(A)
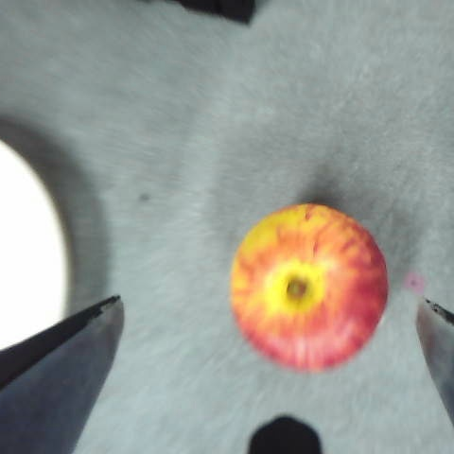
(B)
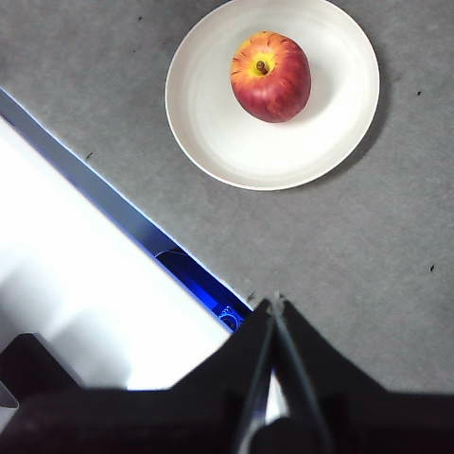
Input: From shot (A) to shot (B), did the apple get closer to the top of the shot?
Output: yes
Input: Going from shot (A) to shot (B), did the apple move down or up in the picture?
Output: up
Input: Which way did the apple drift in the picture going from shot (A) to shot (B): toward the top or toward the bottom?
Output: toward the top
